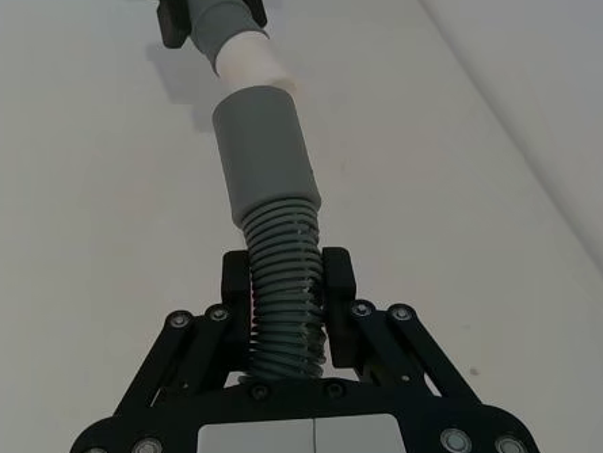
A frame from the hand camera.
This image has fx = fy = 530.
Question: Which is farther from the spot the photo was taken from, the spot at x=579, y=421 or the spot at x=525, y=210?
Answer: spot at x=525, y=210

Question: Which is farther from the spot the photo was taken from, the spot at x=239, y=48 or the spot at x=198, y=244?
Answer: spot at x=198, y=244

Question: Which is farther from the spot the photo was taken from, the spot at x=160, y=185 or the spot at x=80, y=38?
Answer: spot at x=80, y=38

Question: Could you estimate how far the spot at x=581, y=396 is from the camera? Measure in m. Digits only.
Answer: 0.342

